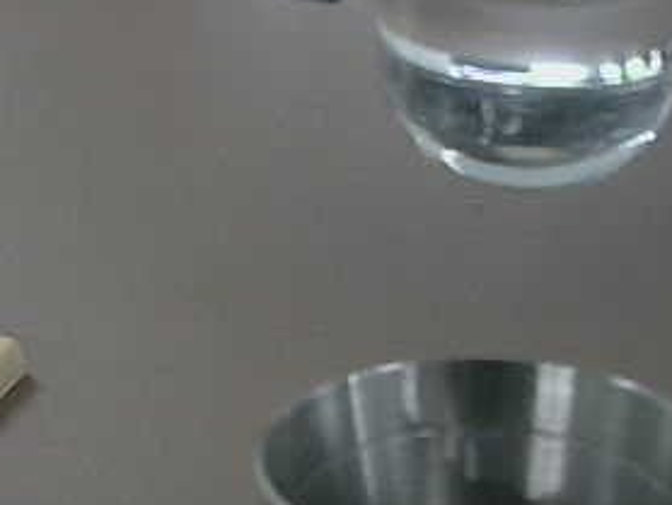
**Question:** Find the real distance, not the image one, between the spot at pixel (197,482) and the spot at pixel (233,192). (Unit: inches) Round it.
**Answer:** 7

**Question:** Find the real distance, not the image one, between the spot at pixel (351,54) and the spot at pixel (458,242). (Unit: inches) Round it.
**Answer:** 8

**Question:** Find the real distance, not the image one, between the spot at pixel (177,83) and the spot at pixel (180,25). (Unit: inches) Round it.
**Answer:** 3

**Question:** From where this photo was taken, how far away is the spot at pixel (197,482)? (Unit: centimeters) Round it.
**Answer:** 39

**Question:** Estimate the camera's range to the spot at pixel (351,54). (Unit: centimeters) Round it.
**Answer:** 66

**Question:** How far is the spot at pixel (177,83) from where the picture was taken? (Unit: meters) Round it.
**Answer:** 0.64

